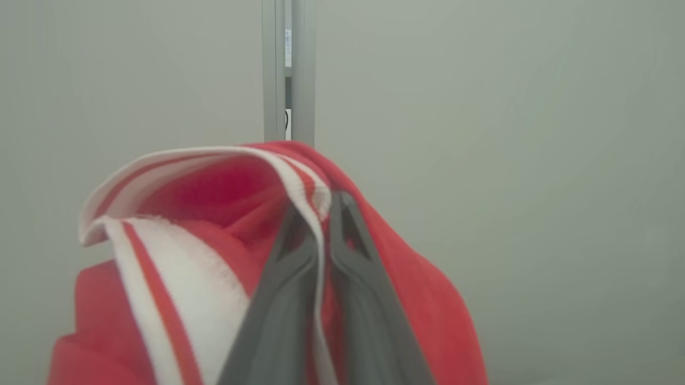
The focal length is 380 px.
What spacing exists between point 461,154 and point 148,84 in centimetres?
50.2

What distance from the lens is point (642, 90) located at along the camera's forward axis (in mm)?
726

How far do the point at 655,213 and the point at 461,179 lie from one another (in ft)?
1.56

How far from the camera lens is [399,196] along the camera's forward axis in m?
0.65

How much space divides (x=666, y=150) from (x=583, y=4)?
0.36 metres

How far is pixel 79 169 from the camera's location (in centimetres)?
49.4

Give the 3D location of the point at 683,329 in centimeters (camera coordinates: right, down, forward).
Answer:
(82.2, 33.1, 91.8)

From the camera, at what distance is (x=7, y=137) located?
0.46 m

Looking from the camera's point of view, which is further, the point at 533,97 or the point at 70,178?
the point at 533,97

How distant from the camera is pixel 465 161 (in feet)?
2.18

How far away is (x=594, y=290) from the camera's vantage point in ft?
2.65

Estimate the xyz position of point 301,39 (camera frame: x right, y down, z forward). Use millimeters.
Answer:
(-61, -227, 550)

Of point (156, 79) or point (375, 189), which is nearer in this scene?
point (156, 79)

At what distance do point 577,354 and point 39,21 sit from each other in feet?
3.69

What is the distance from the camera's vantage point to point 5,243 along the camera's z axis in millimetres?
487

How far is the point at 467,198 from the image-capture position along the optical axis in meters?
0.68

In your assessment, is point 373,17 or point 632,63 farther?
point 632,63

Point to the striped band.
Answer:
(318,281)
